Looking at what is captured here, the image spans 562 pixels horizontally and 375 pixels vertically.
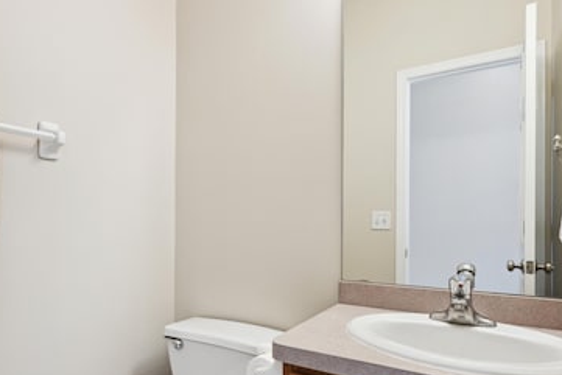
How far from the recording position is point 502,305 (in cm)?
124

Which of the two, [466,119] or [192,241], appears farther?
[192,241]

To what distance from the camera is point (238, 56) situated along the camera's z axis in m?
1.69

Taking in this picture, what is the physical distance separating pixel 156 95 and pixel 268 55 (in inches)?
19.1

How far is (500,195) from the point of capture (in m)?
1.32

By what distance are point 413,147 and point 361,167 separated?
16cm

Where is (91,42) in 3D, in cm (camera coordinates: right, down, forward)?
(-67, -51, 143)

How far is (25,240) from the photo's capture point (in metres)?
1.16

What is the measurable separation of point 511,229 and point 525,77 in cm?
42

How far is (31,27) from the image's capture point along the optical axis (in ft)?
4.04

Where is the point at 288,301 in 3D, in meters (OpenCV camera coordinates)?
(0.02, 0.43, 1.53)

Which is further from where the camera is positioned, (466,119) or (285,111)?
(285,111)

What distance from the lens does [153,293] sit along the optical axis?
1.65 meters

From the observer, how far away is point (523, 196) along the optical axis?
4.24 ft

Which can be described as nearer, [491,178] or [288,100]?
[491,178]

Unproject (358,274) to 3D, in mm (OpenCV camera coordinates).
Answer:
(250, 299, 1433)

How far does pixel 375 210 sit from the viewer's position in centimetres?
145

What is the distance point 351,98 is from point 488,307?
2.51 ft

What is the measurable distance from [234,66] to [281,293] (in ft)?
2.99

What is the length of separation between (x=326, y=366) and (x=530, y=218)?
29.9 inches

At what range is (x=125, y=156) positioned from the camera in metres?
1.54
